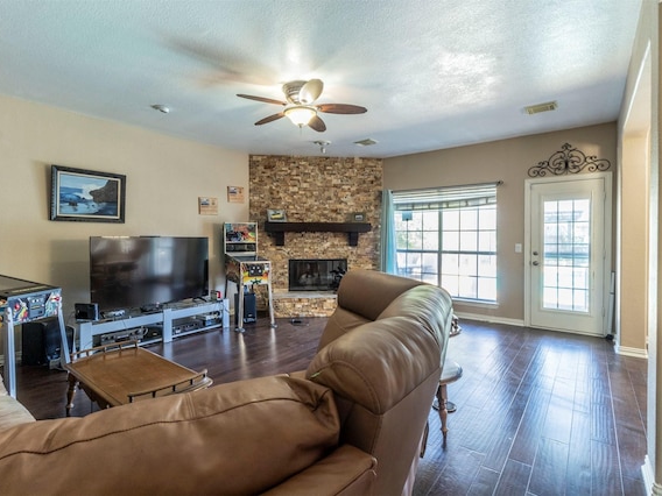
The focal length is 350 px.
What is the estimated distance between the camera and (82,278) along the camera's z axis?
388 cm

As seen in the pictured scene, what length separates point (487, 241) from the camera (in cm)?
515

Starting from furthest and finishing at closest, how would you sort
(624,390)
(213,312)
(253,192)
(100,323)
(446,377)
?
(253,192), (213,312), (100,323), (624,390), (446,377)

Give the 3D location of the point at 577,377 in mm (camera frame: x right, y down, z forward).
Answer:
(2105, 1111, 3023)

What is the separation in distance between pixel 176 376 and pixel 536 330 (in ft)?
14.4

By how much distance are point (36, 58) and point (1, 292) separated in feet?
5.76

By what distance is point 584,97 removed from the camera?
11.1 ft

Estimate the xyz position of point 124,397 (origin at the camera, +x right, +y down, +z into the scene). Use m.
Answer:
(-1.02, 0.74, 1.72)

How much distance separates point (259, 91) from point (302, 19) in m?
1.14

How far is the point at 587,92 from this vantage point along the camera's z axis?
3.29 meters

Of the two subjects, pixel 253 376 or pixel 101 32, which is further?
pixel 253 376

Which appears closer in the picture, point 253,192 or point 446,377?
point 446,377

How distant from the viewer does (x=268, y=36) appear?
2.37 metres

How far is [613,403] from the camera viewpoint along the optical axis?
2565mm

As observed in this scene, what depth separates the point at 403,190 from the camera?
5701 mm

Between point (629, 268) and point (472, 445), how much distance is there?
2680 millimetres

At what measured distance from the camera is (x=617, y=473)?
184cm

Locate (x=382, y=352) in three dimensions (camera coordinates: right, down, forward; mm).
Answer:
(113, 228, 767)

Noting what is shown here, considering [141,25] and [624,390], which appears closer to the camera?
[141,25]

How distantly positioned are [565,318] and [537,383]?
2.02m

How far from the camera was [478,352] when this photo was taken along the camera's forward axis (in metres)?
3.69

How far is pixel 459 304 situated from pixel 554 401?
9.08 feet

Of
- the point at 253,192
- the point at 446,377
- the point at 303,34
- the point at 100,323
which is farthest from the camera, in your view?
the point at 253,192
